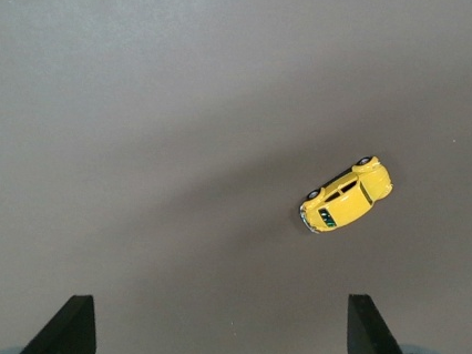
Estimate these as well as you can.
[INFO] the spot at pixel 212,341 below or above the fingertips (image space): below
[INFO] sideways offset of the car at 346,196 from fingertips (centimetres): right by 11.4
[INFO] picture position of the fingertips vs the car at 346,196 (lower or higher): lower
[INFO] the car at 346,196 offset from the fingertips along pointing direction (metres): 0.299
